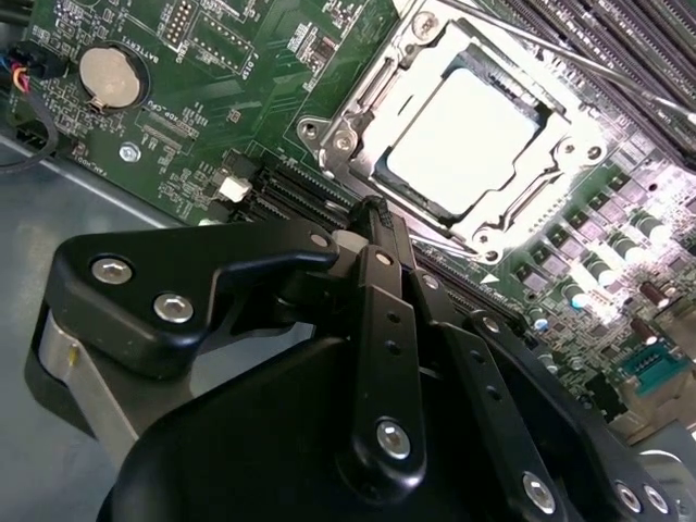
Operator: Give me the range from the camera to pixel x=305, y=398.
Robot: 7.4 cm
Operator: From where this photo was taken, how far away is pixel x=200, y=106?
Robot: 15.8 cm
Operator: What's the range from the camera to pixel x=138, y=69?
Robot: 14.7 cm
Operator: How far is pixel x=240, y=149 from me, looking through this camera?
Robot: 16.6 cm
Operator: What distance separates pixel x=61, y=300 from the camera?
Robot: 7.3 cm
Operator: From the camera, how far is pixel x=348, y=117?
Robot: 15.5 cm
